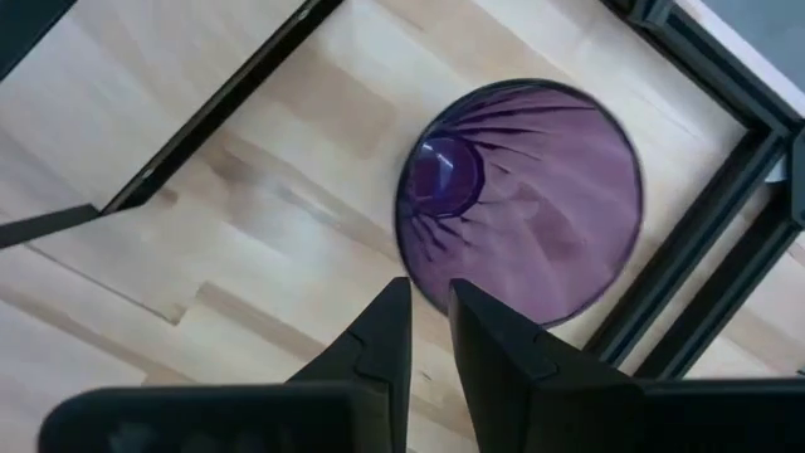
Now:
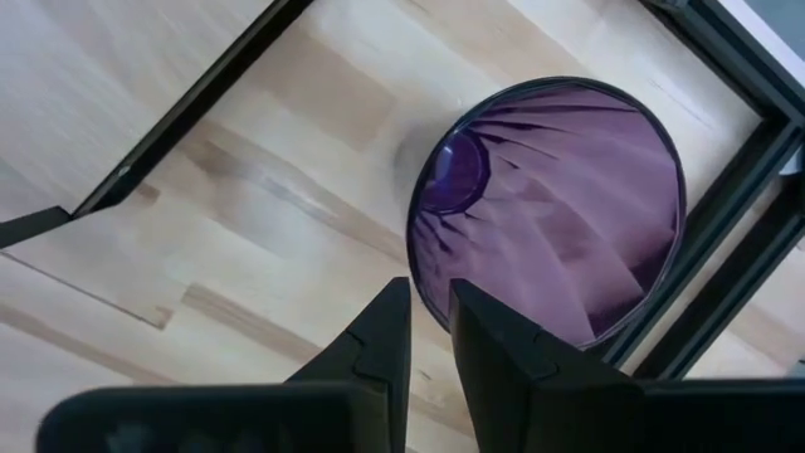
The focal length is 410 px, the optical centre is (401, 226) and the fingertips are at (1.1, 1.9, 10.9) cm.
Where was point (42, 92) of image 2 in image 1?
[79, 101]
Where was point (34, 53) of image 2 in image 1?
[75, 66]
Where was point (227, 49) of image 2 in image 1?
[243, 64]
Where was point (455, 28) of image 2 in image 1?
[450, 45]
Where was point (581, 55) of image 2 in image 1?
[570, 70]
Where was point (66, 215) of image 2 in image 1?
[94, 212]
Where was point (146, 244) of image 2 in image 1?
[164, 244]
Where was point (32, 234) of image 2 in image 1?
[58, 229]
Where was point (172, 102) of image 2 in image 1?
[194, 111]
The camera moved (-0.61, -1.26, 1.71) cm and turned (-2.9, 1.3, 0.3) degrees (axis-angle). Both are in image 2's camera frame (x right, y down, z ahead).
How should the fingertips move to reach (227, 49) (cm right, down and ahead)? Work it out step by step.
Match in image 1: (243, 64)
Lens distortion: small
Without the rotation = (243, 64) rotated by (2.9, -1.3, -0.3) degrees = (228, 39)
Parallax in y = 39 − 49 = -10 px
Pixels from centre = 39 − 226 = -187 px
Depth = (focal length × move down − pixels from centre × move ahead) ÷ parallax = (410 × (-1.26) − (-187) × 1.71) ÷ (-10) = (-516.6 − (-319.77)) ÷ (-10) = -196.83 ÷ (-10) = 19.7 cm
Right of the camera ≈ -8.5 cm
Down from the camera ≈ -8.6 cm
From the fingertips = (right, down, depth) − fingertips = (-8.5, -8.6, 19.7) − (1.1, 1.9, 10.9) = (-9.6, -10.5, 8.8) cm
If I closed now, would that point be between the fingertips? no
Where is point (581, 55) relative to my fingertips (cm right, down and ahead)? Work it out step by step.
Match in image 1: (570, 70)
Lens distortion: small
Without the rotation = (570, 70) rotated by (2.9, -1.3, -0.3) degrees = (562, 46)
Parallax in x = 562 − 581 = -19 px
Pixels from centre = 562 − 401 = 161 px
Depth = (focal length × move right − pixels from centre × move ahead) ÷ parallax = (410 × (-0.61) − 161 × 1.71) ÷ (-19) = (-250.1 − 275.31) ÷ (-19) = -525.41 ÷ (-19) = 27.7 cm
Right of the camera ≈ 12.3 cm
Down from the camera ≈ -11.6 cm
From the fingertips = (right, down, depth) − fingertips = (12.3, -11.6, 27.7) − (1.1, 1.9, 10.9) = (11.2, -13.5, 16.8) cm
If I closed now, would that point be between the fingertips? no
